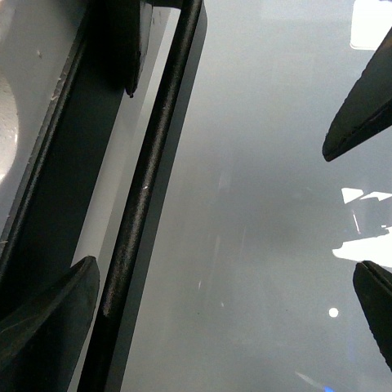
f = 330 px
the black bar handle at pixel (x=154, y=163) to the spot at (x=89, y=79) straight line - 3.8 cm
distance from camera to the spot at (x=119, y=333) - 8.1 cm
the black bar handle at pixel (x=154, y=163) range from camera - 9.4 cm
range to the spot at (x=251, y=226) - 26.1 cm
